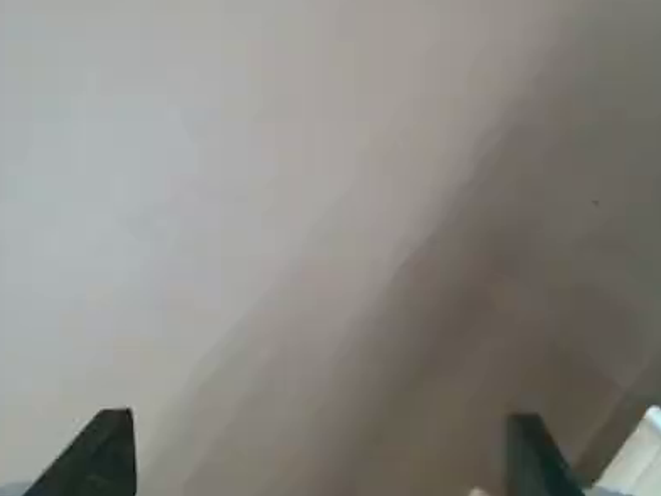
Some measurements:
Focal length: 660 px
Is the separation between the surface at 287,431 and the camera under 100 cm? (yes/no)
yes
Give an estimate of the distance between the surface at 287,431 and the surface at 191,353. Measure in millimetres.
They're about 107 mm apart.
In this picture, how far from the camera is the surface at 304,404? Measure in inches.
Depth: 22.5 in.
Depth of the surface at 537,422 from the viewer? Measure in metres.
Close to 0.132 m.
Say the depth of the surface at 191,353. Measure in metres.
Around 0.566 m.
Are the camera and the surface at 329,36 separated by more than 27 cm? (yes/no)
yes
